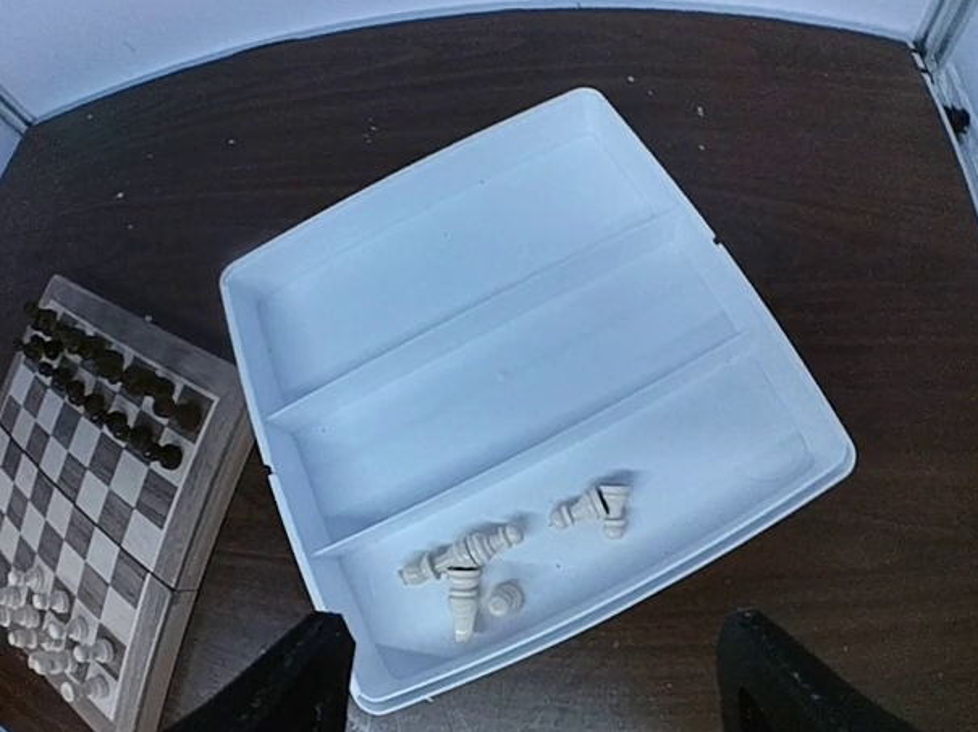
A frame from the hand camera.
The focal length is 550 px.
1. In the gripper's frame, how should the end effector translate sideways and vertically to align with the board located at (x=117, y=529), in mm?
The gripper should go 269 millimetres left and 129 millimetres down.
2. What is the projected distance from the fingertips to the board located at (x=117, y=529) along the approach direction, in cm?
Around 14.5 centimetres to go.
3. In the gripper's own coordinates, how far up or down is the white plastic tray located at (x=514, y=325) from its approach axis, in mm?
It's 24 millimetres down.
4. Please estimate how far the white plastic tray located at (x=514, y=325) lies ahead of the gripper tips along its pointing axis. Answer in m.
About 0.232 metres.
